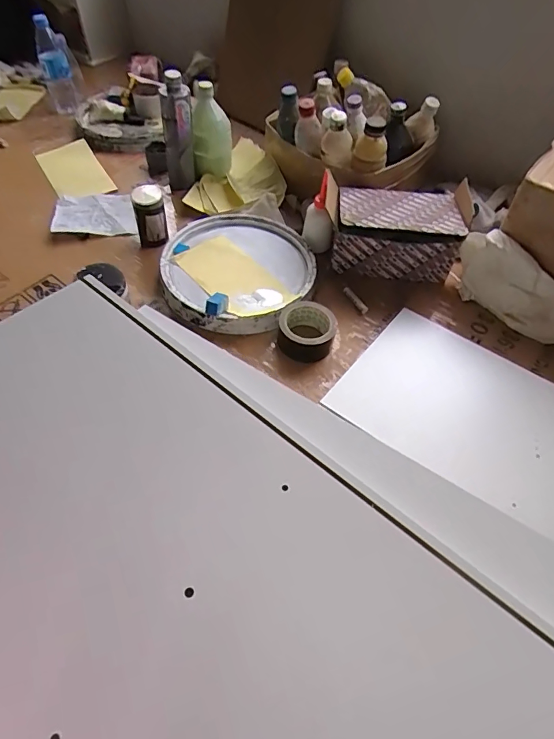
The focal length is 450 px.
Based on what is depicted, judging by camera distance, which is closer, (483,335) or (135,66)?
(483,335)

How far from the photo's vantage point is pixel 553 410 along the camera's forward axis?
2.277ft

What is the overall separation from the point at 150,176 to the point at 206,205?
0.148m

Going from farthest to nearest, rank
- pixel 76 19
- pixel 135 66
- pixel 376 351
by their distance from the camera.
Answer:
pixel 135 66
pixel 76 19
pixel 376 351

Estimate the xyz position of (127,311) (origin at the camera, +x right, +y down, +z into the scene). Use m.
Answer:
(-0.145, -0.056, 0.440)

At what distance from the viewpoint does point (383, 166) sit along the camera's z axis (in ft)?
2.738

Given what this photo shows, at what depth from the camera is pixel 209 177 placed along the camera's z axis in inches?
36.64

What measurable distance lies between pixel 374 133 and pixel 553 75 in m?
0.635

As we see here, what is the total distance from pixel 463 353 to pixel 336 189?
0.355 metres

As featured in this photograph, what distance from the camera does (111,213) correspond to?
88.0 centimetres

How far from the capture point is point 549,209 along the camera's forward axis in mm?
687

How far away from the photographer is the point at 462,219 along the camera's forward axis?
764 millimetres

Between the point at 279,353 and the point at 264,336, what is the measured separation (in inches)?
1.52

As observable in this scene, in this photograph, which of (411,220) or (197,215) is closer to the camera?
(411,220)

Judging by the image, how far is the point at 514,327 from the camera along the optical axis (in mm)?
797

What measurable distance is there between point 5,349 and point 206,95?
2.075 feet

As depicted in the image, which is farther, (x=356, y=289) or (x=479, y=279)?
(x=356, y=289)

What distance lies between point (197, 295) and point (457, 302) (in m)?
0.485

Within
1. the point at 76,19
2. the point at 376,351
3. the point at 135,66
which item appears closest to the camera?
the point at 376,351

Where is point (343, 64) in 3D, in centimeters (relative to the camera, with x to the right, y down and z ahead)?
(12.7, -58.4, 86.7)

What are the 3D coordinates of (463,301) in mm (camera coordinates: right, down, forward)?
(348, -126, 842)

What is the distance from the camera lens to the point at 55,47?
868mm

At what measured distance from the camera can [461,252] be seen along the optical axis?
80.3cm
